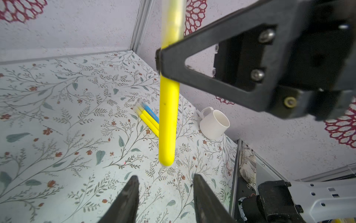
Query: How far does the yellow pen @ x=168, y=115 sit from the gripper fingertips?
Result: 5.1 centimeters.
